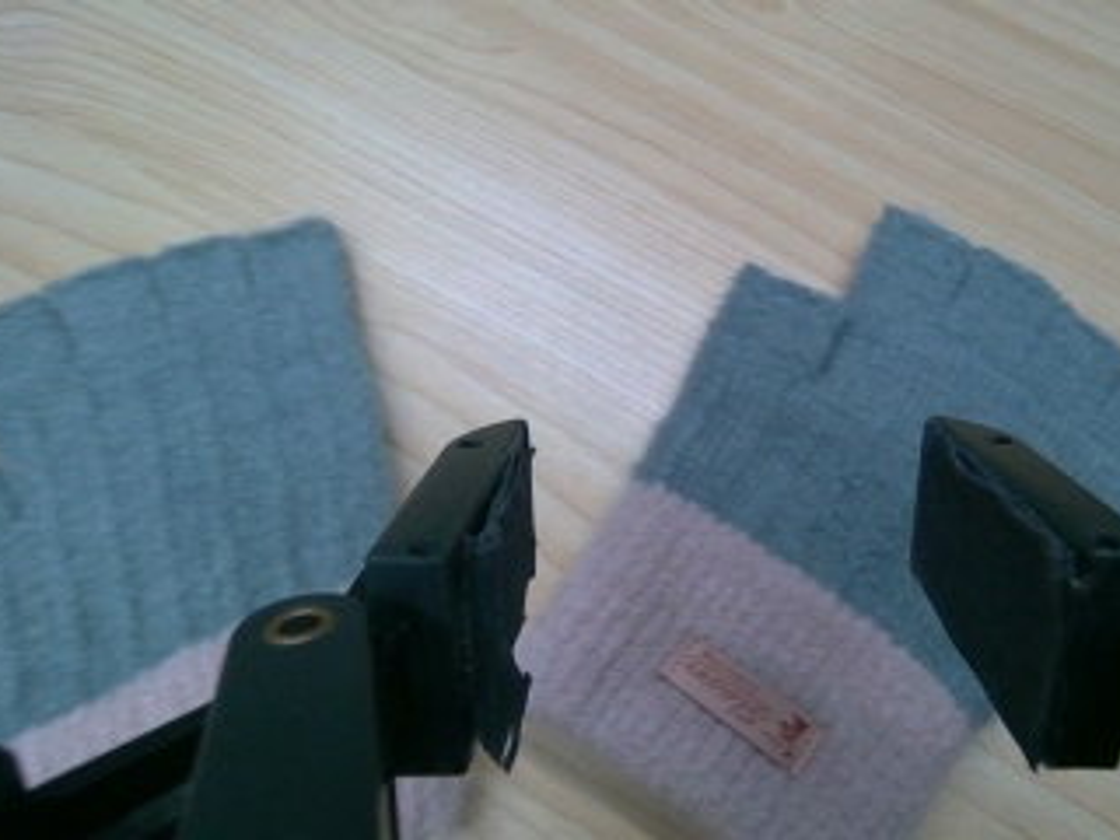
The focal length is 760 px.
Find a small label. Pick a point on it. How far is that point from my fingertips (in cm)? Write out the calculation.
Where the fingertips would meet: pixel (720, 464), depth ≈ 11.2 cm
Small label: pixel (761, 715), depth ≈ 15.9 cm
Forward = object depth − fingertip depth = 15.9 − 11.2 = 4.7 cm
Right of the fingertips ≈ 1.2 cm
Down from the fingertips ≈ 5.6 cm
Straight-line distance = √(forward² + right² + down²) = √(4.7² + 1.2² + 5.6²) = 7.4 cm
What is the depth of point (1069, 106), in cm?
23.1
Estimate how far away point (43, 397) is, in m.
0.183
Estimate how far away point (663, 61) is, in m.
0.233
